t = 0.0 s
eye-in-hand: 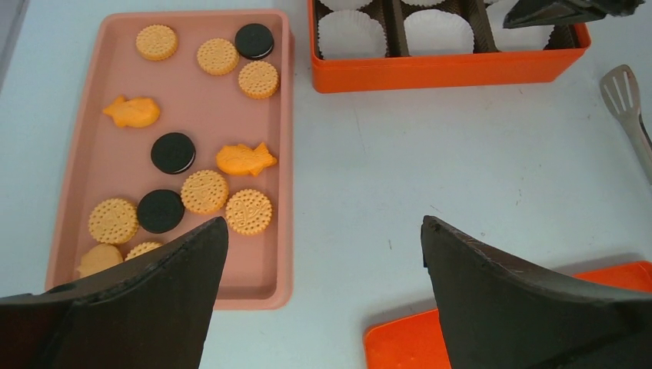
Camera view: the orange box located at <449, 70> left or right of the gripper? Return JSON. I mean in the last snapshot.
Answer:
{"value": "right"}
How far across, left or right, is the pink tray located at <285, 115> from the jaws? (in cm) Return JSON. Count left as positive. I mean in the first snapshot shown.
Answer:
{"left_cm": 4.5}
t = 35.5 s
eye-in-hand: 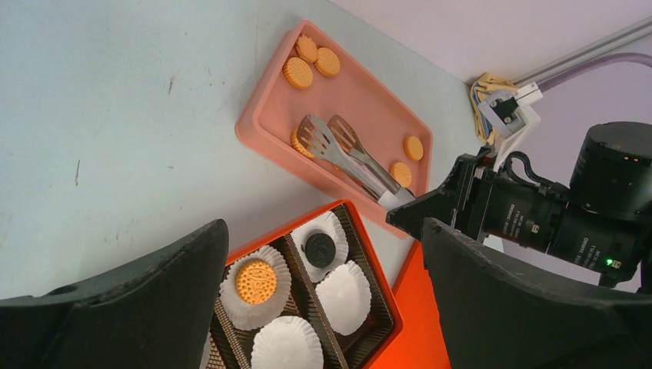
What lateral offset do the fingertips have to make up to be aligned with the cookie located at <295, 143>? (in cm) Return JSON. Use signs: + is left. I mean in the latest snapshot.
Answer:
{"left_cm": 4.2}
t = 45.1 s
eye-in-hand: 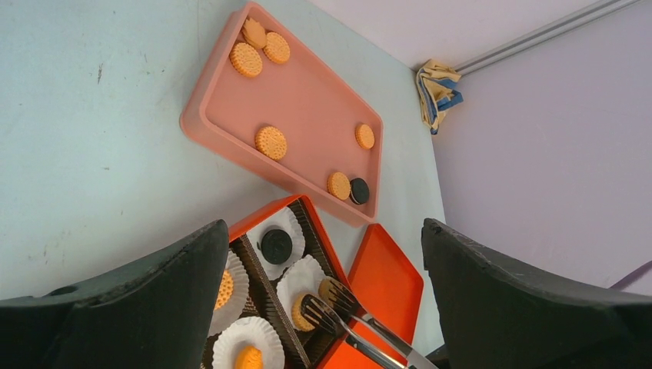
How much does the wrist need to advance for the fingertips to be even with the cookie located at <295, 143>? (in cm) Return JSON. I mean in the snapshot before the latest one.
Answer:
{"value_cm": 25.0}
